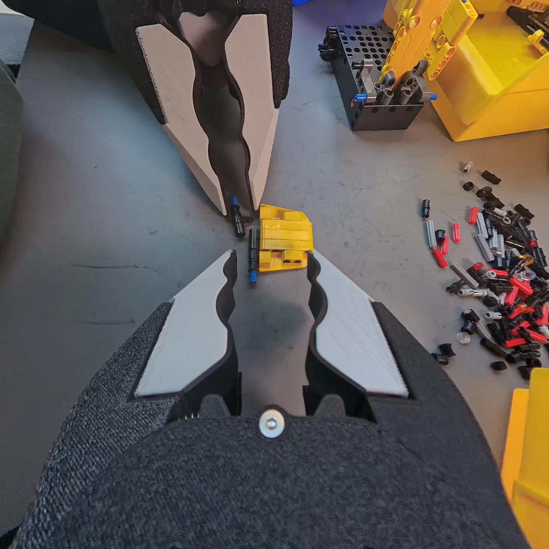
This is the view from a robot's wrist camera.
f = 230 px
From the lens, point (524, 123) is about 216 mm away.
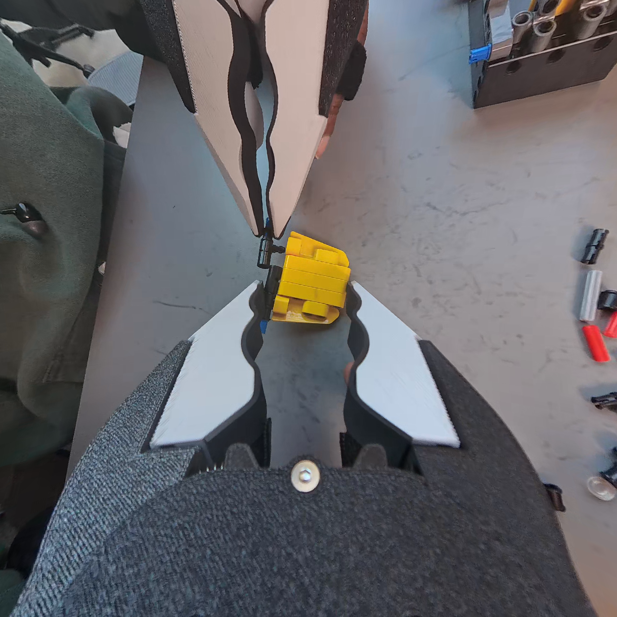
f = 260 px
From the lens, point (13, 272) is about 184 mm away.
